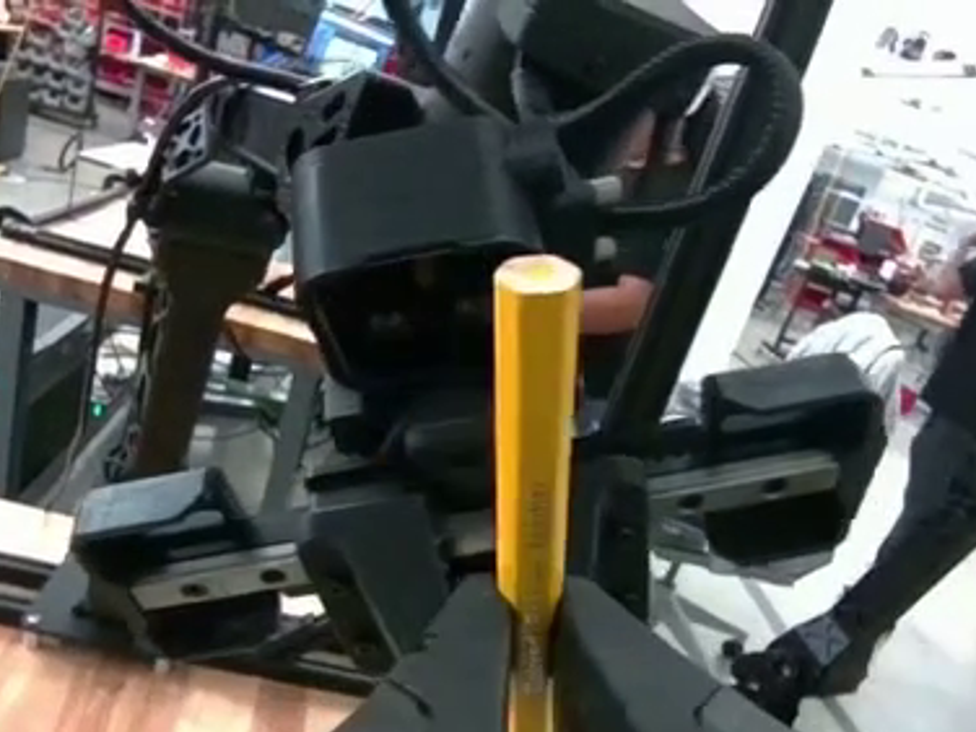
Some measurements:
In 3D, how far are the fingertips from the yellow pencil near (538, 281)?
4.7 centimeters
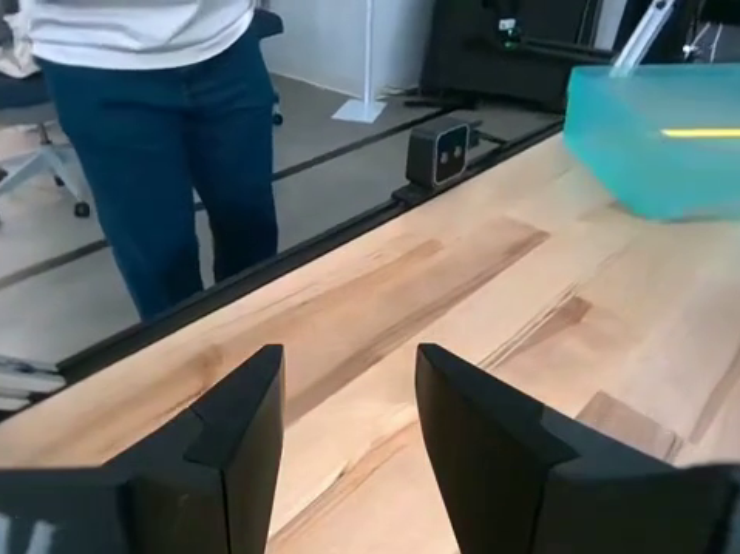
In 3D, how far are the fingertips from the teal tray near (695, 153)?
35.7 centimeters
